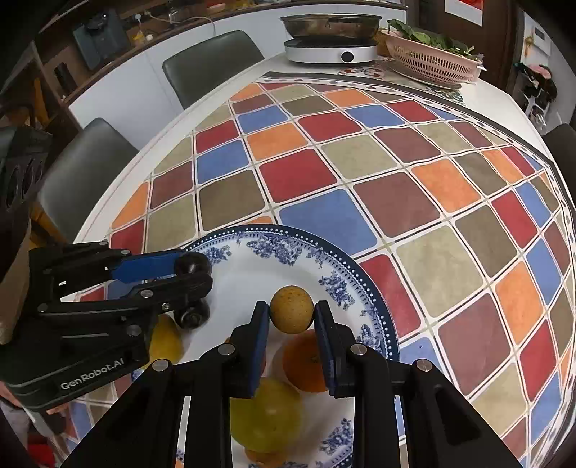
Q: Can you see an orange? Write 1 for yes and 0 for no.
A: 1
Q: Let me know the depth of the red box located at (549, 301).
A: I can't find the red box in this picture.
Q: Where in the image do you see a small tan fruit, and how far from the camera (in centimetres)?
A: (292, 313), 11.0 cm
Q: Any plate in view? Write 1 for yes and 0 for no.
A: 1
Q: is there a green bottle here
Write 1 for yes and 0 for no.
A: 0
